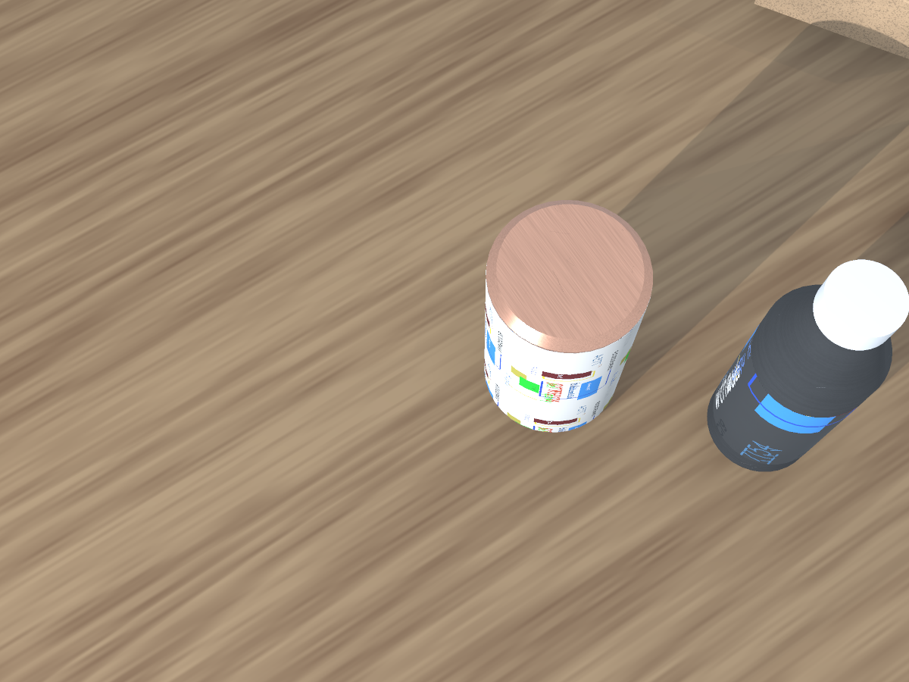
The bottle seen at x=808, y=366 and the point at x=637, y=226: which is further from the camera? point at x=637, y=226
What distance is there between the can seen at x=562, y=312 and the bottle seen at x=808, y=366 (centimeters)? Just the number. 9.5
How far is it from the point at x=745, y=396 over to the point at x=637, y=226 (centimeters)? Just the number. 13.7
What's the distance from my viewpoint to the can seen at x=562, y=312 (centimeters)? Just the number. 41.5
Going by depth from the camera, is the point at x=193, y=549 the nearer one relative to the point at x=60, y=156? yes
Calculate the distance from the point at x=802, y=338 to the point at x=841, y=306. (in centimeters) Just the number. 2.7
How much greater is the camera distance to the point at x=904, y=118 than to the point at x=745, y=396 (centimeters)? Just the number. 12.4
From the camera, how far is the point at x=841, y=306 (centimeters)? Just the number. 37.9
